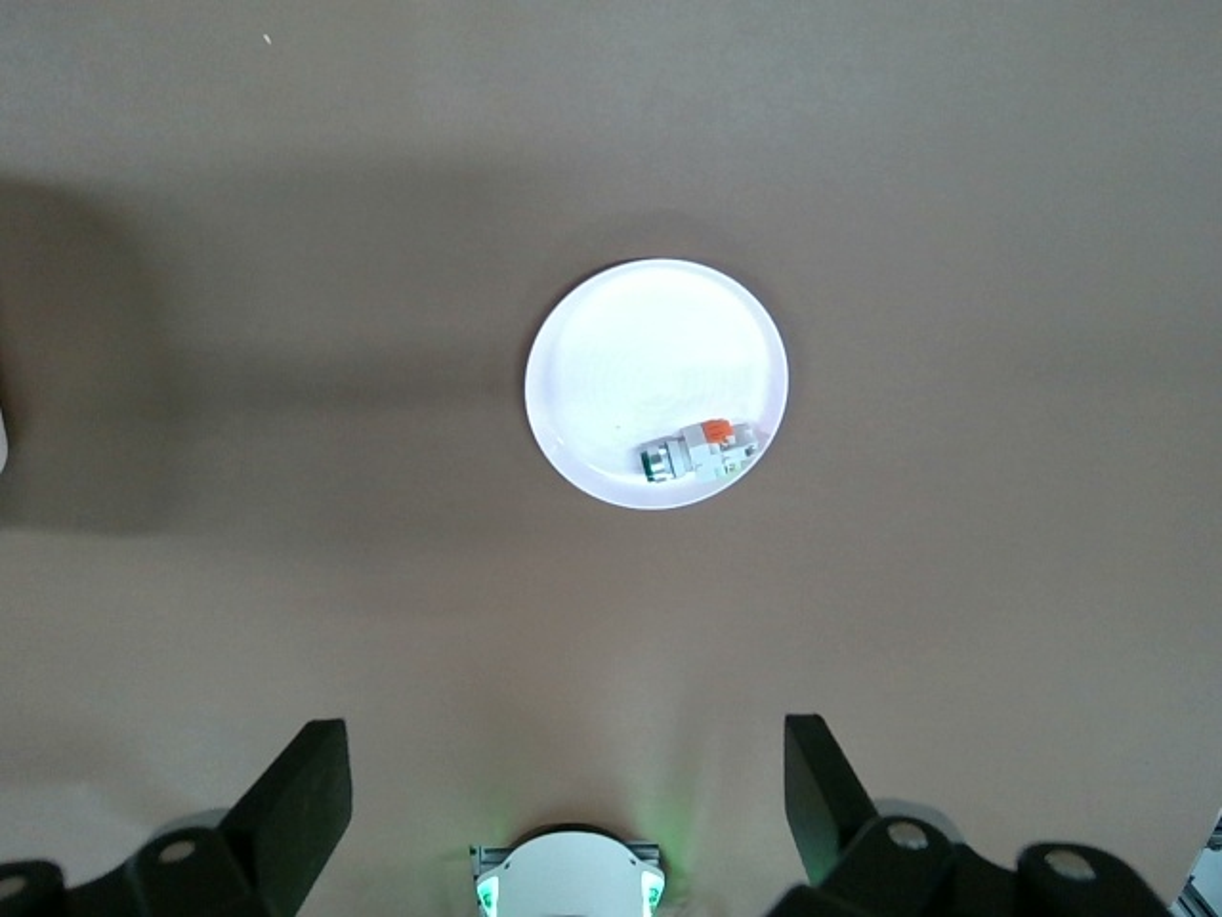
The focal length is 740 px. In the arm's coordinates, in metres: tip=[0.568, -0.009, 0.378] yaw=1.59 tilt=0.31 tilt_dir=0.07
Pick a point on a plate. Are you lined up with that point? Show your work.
Plate: at (659, 344)
Going straight down, the gripper lands at: (583, 322)
Error right in the picture: about 0.053 m
Error up in the picture: about -0.017 m
Picture right, in the arm's axes = (cos(yaw), sin(yaw)) = (cos(1.59), sin(1.59)) = (-0.019, 1.000)
Picture up, in the arm's axes = (-sin(yaw), cos(yaw)) = (-1.000, -0.019)
Move = error right * picture right + error up * picture up = 0.053 * (-0.019, 1.000) + (-0.017) * (-1.000, -0.019) = (0.016, 0.053) m
Goal = tip + move = (0.568, -0.009) + (0.016, 0.053) = (0.584, 0.044) m
Length of the move = sqrt(0.016^2 + 0.053^2) = 0.055 m
Lined up (within 0.02 m)? 0.055 >= 0.02, so no
